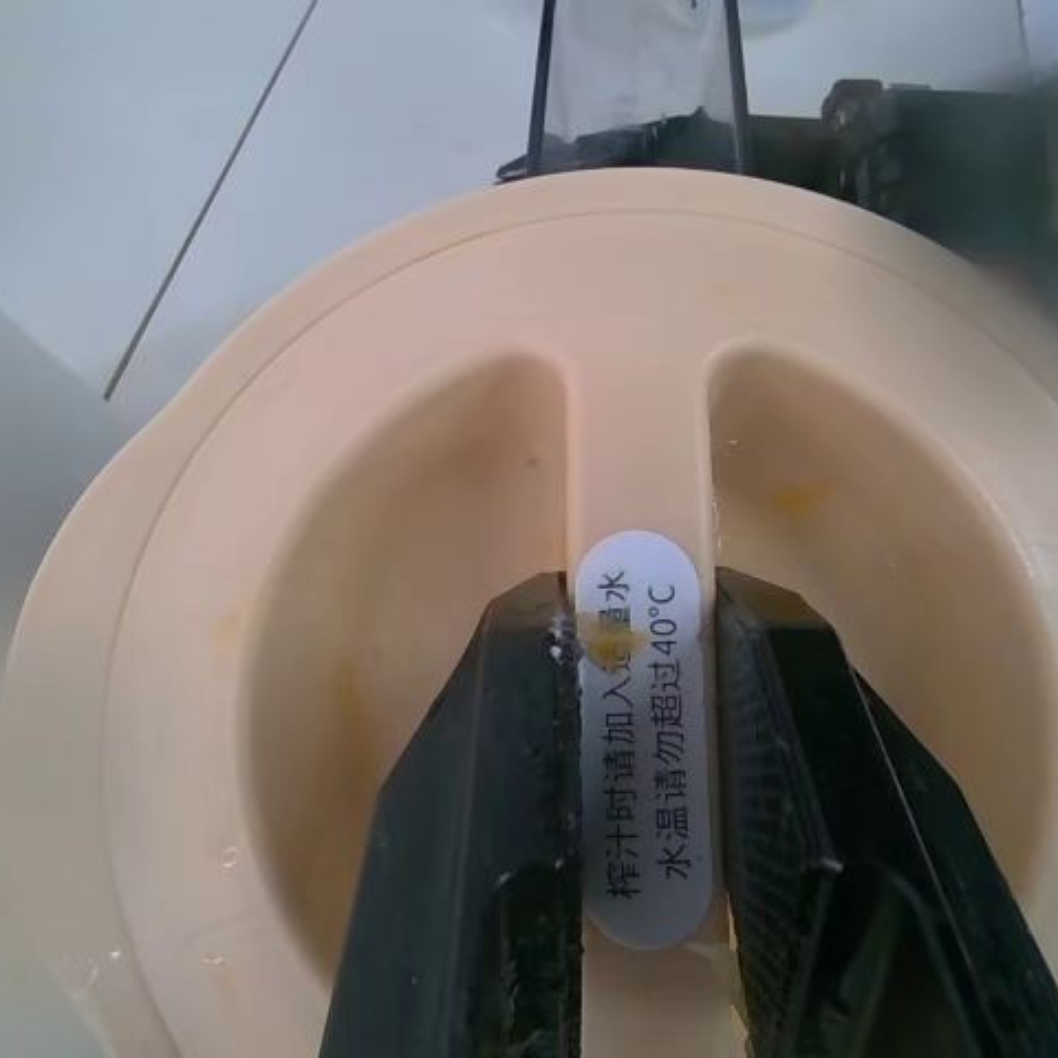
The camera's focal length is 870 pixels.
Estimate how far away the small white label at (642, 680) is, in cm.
8.6
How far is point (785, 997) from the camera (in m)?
0.065
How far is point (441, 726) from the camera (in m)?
0.071
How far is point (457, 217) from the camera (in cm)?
11.3
